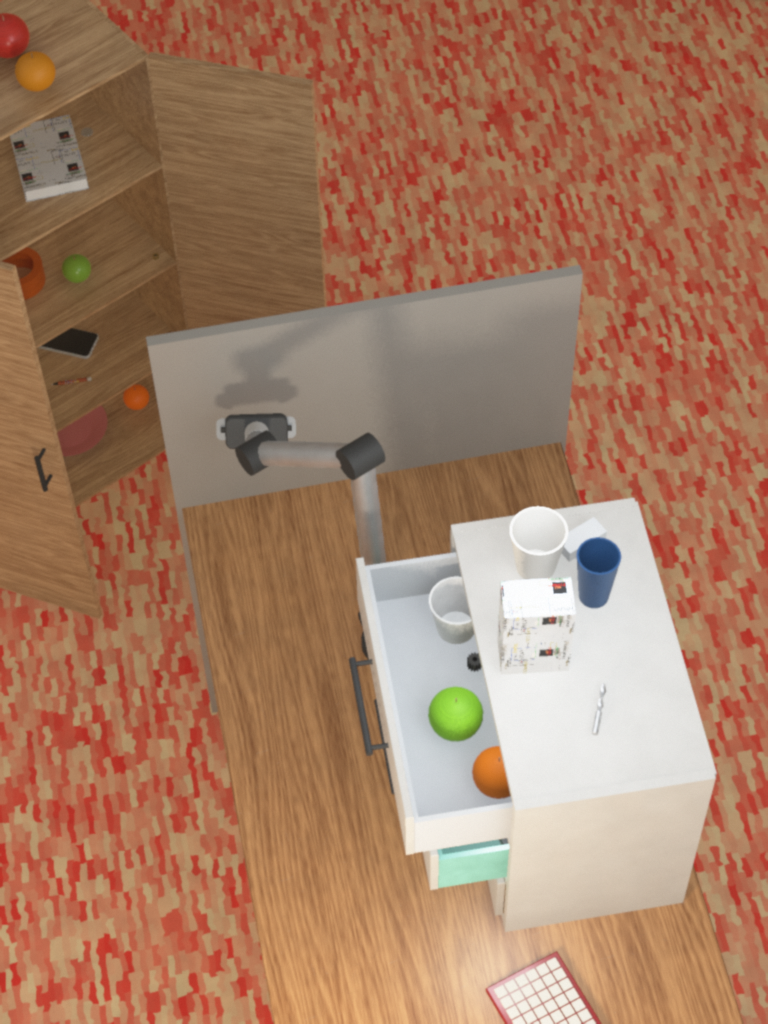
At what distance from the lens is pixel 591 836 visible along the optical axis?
299.3cm

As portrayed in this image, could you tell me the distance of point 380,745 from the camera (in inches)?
118.99

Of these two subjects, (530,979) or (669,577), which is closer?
(530,979)

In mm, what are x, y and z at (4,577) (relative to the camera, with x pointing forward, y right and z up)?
(4483, -838, -145)

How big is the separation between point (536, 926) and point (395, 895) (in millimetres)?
232

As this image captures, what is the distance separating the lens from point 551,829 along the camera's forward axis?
116.12 inches

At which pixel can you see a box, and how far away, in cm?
[535, 625], 289.0 cm

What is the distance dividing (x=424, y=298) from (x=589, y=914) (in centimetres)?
103.8

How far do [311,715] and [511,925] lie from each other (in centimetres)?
51.1

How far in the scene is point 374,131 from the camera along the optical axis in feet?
17.440

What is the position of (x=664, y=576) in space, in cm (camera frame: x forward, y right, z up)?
(452.6, 62.5, -14.4)

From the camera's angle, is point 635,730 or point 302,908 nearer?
point 635,730

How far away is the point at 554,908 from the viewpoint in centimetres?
319.4

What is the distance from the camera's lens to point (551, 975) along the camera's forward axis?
10.430ft

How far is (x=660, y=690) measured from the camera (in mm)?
2983

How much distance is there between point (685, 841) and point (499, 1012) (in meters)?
0.402

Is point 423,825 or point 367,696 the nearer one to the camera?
point 423,825

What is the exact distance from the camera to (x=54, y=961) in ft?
13.246
